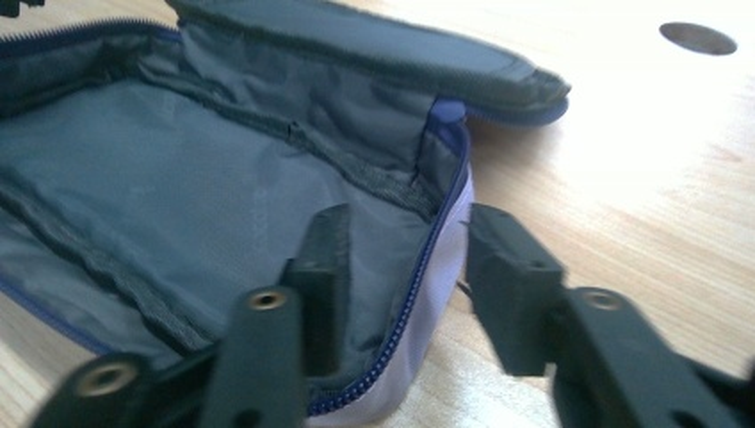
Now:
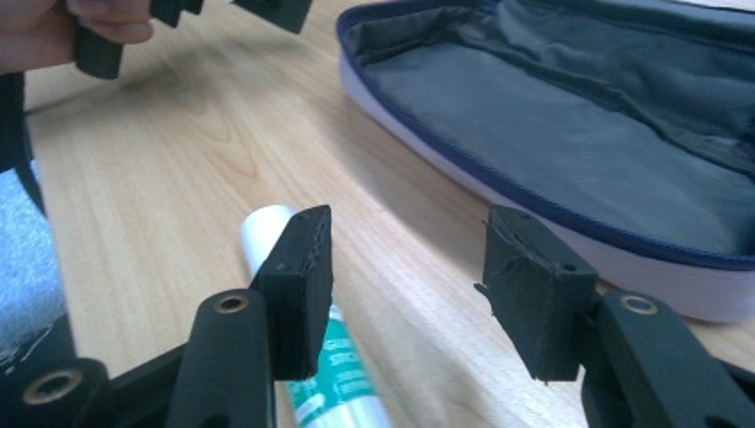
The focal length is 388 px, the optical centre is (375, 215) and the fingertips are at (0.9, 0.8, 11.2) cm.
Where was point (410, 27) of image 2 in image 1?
[53, 67]
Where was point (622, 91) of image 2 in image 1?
[309, 128]
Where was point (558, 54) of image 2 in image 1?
[249, 88]
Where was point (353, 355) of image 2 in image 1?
out of view
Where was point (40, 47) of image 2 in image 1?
out of view
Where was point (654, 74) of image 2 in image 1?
[335, 106]
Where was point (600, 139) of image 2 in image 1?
[283, 193]
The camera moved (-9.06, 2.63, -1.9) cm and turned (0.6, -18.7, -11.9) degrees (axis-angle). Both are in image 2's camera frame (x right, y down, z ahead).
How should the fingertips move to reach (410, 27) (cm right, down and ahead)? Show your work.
Match in image 1: (53, 67)
Lens distortion: small
Corrected for the turn = (53, 67) rotated by (-0.6, 18.7, 11.9) degrees = (255, 55)
Shift in x = 255 − 410 = -155 px
Pixels from centre = 255 − 375 = -120 px
Depth = (focal length × move right − pixels from centre × move ahead) / shift = (388 × (-9.06) − (-120) × (-1.9)) / (-155) = (-3515.28 − 228) / (-155) = -3743.28 / (-155) = 24.2 cm
Right of the camera = (x − centre x) × depth / focal length = (410 − 375) × 24.2 / 388 = 2.2 cm
Down from the camera = (y − centre y) × depth / focal length = (27 − 215) × 24.2 / 388 = -11.7 cm
Offset = (right, down, depth) − fingertips = (2.2, -11.7, 24.2) − (0.9, 0.8, 11.2) = (1.3, -12.5, 13.0) cm
Between the fingers? no
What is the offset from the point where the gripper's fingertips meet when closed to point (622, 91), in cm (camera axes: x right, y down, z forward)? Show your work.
Match in image 1: (309, 128)
Lens distortion: small
Corrected for the turn = (309, 128) rotated by (-0.6, 18.7, 11.9) degrees = (455, 133)
Shift in x = 455 − 622 = -167 px
Pixels from centre = 455 − 375 = 80 px
Depth = (focal length × move right − pixels from centre × move ahead) / shift = (388 × (-9.06) − 80 × (-1.9)) / (-167) = (-3515.28 − (-152)) / (-167) = -3363.28 / (-167) = 20.1 cm
Right of the camera = (x − centre x) × depth / focal length = (622 − 375) × 20.1 / 388 = 12.8 cm
Down from the camera = (y − centre y) × depth / focal length = (91 − 215) × 20.1 / 388 = -6.4 cm
Offset = (right, down, depth) − fingertips = (12.8, -6.4, 20.1) − (0.9, 0.8, 11.2) = (11.9, -7.2, 8.9) cm
Between the fingers? no
